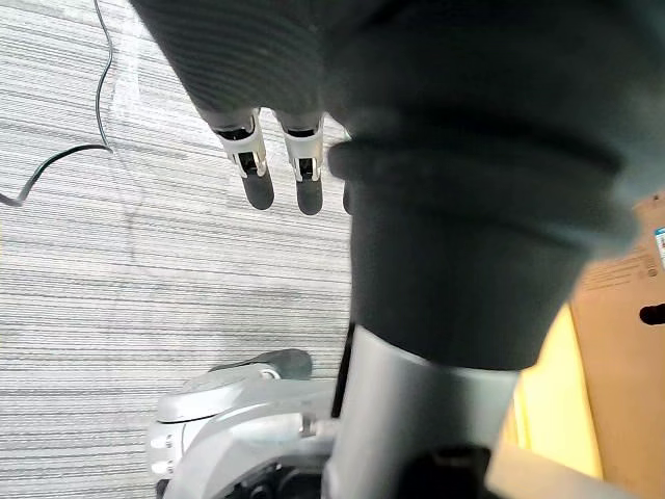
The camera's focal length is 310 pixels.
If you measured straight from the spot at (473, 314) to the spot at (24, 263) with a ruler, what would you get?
Looks like 698 mm.
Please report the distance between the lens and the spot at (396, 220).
Maybe 60 mm.
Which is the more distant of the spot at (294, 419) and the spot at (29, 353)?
the spot at (29, 353)
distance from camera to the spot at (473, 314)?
Looks like 56 mm.
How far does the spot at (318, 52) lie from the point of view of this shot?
Looks like 62 mm.
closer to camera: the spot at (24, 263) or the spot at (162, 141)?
Closer: the spot at (24, 263)
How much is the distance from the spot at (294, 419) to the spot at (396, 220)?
They're about 128 mm apart.
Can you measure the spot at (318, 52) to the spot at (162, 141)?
It's about 693 mm.
